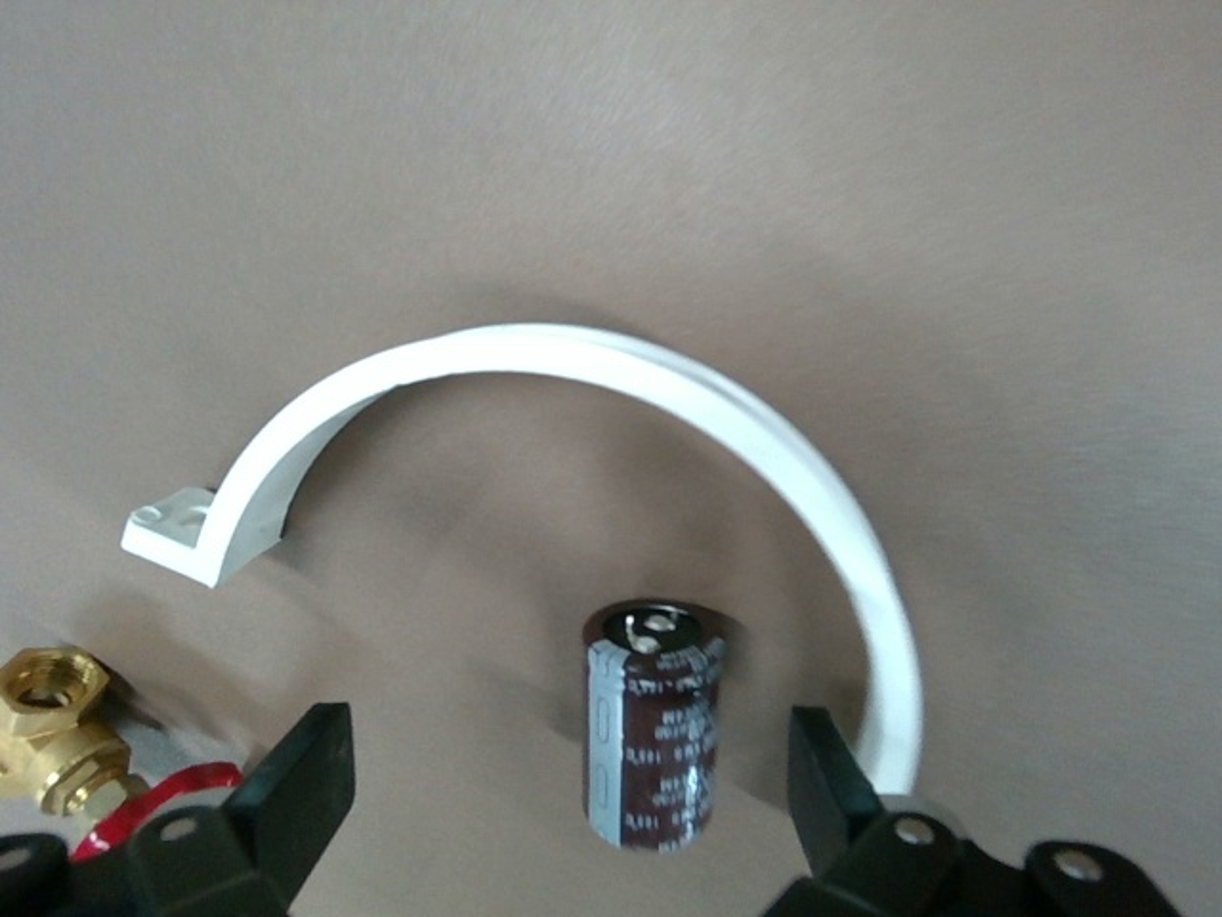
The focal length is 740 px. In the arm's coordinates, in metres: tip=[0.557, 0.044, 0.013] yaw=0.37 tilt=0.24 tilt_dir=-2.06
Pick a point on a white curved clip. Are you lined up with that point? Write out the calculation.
White curved clip: at (197, 533)
Where the gripper would land: (590, 698)
Offset right in the picture ≈ -0.087 m
Offset up in the picture ≈ 0.046 m
Picture right, in the arm's axes = (cos(yaw), sin(yaw)) = (cos(0.37), sin(0.37)) = (0.932, 0.362)
Picture up, in the arm's axes = (-sin(yaw), cos(yaw)) = (-0.362, 0.932)
Move = offset right × picture right + offset up × picture up = -0.087 × (0.932, 0.362) + 0.046 × (-0.362, 0.932) = (-0.098, 0.011) m
Goal = tip + move = (0.557, 0.044) + (-0.098, 0.011) = (0.459, 0.055) m
Distance to move = √((-0.098)² + 0.011²) = 0.099 m
Lined up (within 0.02 m)? 0.099 ≥ 0.02, so no
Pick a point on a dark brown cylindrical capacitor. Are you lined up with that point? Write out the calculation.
Dark brown cylindrical capacitor: at (655, 654)
Where the gripper would land: (590, 698)
Offset right in the picture ≈ 0.020 m
Offset up in the picture ≈ 0.026 m
Picture right, in the arm's axes = (cos(yaw), sin(yaw)) = (cos(0.37), sin(0.37)) = (0.932, 0.362)
Picture up, in the arm's axes = (-sin(yaw), cos(yaw)) = (-0.362, 0.932)
Move = offset right × picture right + offset up × picture up = 0.020 × (0.932, 0.362) + 0.026 × (-0.362, 0.932) = (0.009, 0.031) m
Goal = tip + move = (0.557, 0.044) + (0.009, 0.031) = (0.566, 0.075) m
Distance to move = √(0.009² + 0.031²) = 0.032 m
Lined up (within 0.02 m)? 0.032 ≥ 0.02, so no
